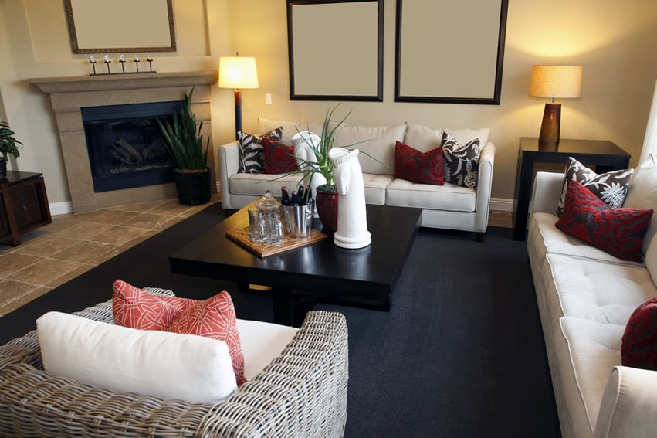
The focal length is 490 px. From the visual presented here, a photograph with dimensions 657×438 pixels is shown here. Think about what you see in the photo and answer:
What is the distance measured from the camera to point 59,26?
4570 mm

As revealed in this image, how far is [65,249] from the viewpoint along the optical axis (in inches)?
158

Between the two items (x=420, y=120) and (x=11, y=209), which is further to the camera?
(x=420, y=120)

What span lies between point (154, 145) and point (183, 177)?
2.22ft

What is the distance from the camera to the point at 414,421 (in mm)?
2068

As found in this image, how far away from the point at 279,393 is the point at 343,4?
4404 mm

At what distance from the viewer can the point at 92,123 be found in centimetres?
492

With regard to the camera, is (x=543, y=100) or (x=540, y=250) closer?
(x=540, y=250)

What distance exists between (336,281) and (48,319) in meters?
1.28

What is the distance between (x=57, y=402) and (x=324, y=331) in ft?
2.51

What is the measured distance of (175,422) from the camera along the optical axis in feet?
3.52

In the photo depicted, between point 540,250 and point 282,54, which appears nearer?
point 540,250

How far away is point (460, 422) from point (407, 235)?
1.10 metres

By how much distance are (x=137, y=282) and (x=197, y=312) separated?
217cm

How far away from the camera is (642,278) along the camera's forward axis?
2.43 metres

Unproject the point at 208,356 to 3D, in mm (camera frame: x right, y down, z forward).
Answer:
(-283, 324, 1157)

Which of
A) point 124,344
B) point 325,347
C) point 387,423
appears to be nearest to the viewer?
point 124,344

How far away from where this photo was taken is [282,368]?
4.49 ft

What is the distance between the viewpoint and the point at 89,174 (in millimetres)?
4891

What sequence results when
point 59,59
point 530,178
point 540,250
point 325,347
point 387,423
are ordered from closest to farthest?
point 325,347, point 387,423, point 540,250, point 530,178, point 59,59

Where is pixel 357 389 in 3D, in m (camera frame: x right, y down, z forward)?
(0.13, 0.79, 2.27)

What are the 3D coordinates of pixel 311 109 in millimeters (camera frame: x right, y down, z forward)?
(-182, -1173, 5246)

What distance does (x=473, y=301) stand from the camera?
3.06 meters
